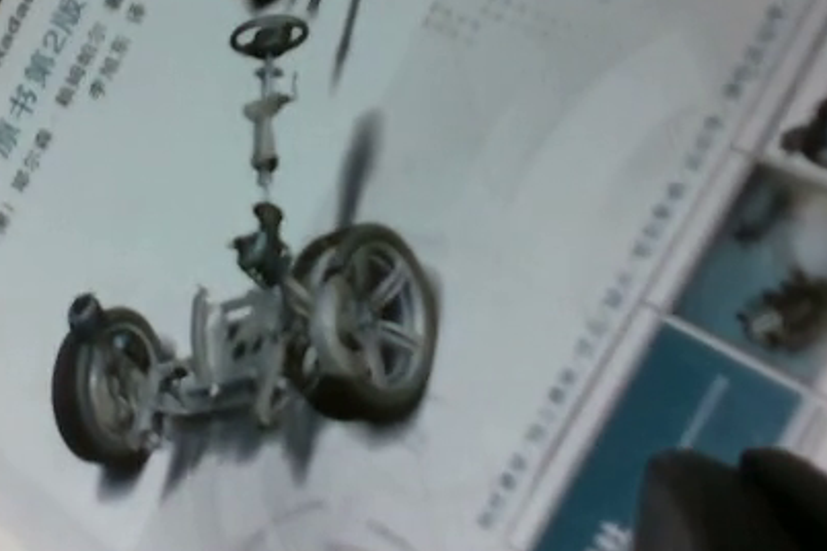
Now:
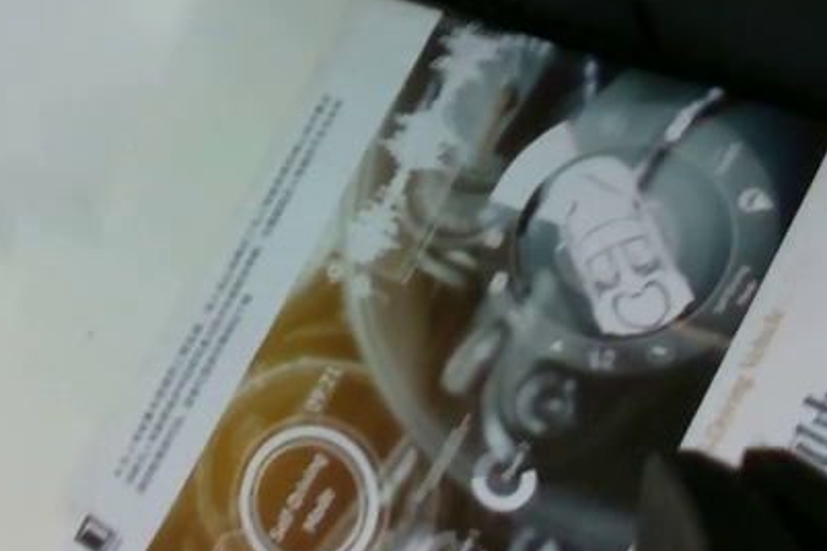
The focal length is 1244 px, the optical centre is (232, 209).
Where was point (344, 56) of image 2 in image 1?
out of view
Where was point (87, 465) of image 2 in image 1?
out of view
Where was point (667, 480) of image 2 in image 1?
on the gripper
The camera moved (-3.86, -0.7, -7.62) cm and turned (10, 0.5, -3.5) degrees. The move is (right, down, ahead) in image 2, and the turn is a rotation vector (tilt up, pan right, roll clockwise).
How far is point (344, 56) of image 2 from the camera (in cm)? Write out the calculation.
Same point in image 1: out of view, so can't triangulate
Depth ≈ 36.5 cm
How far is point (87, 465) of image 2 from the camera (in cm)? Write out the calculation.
Same point in image 1: out of view, so can't triangulate
Depth ≈ 35.6 cm
